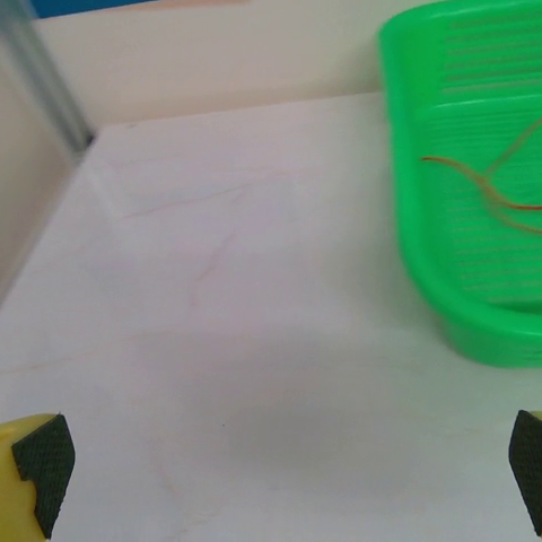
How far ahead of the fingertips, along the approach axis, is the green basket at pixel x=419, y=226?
That'd be 16.0 centimeters.

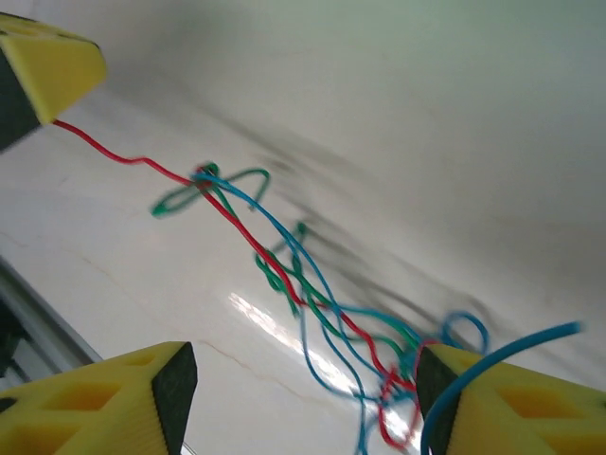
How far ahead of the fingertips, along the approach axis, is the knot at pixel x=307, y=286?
That'd be 10.7 centimeters.

